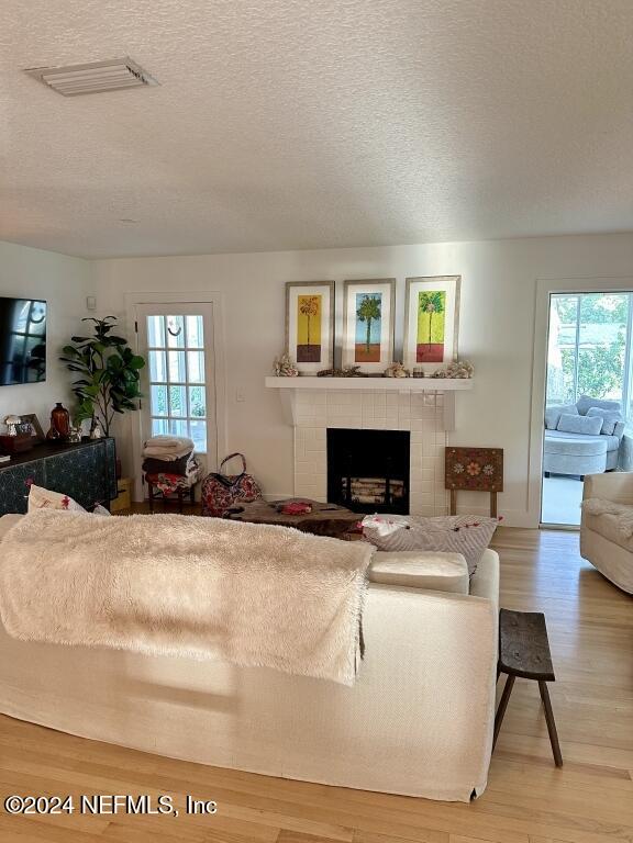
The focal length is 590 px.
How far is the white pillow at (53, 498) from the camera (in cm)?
251.6
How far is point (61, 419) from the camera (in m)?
4.996
